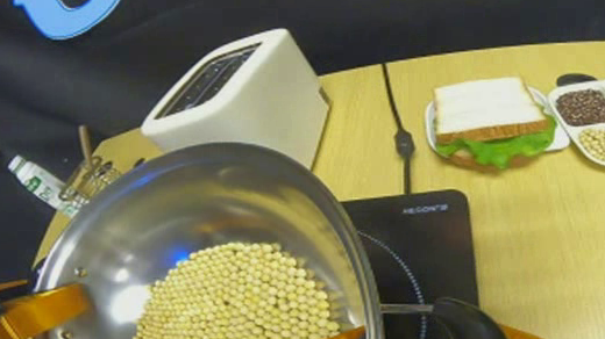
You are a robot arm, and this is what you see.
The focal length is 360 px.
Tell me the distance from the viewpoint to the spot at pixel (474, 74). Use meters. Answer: 0.394 meters, roughly.
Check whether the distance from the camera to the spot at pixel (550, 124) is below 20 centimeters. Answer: nope
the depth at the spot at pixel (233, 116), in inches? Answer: Roughly 11.6 inches from the viewpoint.
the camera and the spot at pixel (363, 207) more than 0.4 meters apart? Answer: nope
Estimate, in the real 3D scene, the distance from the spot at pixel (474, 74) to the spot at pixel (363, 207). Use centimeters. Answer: Somewhere around 26.4 centimeters.
